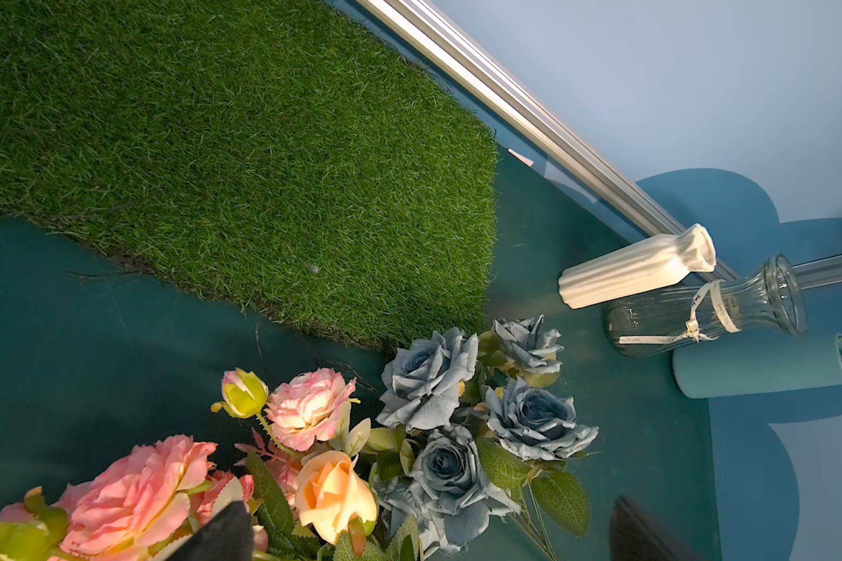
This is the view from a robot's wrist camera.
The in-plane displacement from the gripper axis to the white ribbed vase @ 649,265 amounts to 10.1 inches right and 2.7 inches down.
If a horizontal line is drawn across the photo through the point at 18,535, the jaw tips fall above it.
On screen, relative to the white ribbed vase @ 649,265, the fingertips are lower.
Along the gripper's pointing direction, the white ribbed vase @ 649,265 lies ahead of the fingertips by 13.0 inches.
